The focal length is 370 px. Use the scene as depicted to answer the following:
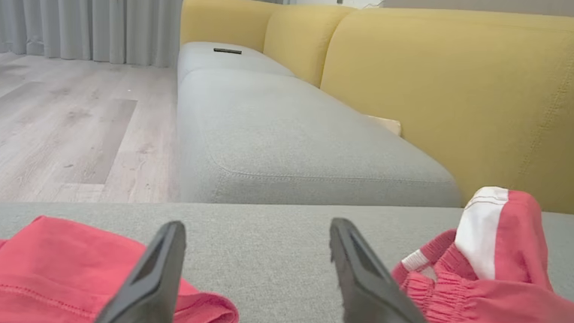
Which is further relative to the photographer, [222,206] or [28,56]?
[28,56]

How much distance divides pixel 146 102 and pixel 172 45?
4.955 ft

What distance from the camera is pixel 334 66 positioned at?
162.0cm

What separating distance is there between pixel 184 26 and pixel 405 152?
241.7 cm

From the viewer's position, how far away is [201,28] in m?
2.81

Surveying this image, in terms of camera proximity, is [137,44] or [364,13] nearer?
[364,13]

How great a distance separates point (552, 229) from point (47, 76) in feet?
9.83

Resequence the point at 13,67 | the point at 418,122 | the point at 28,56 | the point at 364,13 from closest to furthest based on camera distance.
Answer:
the point at 418,122, the point at 364,13, the point at 13,67, the point at 28,56

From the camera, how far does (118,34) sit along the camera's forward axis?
3379 millimetres

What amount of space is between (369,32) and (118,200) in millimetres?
1041

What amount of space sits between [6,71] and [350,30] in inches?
97.72

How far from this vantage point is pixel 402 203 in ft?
2.45

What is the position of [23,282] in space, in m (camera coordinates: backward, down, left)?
(-0.192, 0.070, 0.153)

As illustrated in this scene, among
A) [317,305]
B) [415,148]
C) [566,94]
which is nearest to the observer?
[317,305]

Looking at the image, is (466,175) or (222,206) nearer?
(222,206)

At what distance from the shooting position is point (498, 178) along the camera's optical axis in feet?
2.59

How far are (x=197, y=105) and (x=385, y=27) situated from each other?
27.50 inches

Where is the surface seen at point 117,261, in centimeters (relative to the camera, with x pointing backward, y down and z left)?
(-25.6, 7.4, 12.6)

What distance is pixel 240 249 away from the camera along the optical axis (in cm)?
34.8

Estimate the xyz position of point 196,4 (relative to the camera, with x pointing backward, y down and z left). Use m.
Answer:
(-2.753, -1.149, 0.666)

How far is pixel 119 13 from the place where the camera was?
332.6 centimetres

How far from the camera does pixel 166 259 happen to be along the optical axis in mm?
82

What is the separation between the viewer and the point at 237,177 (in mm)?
652
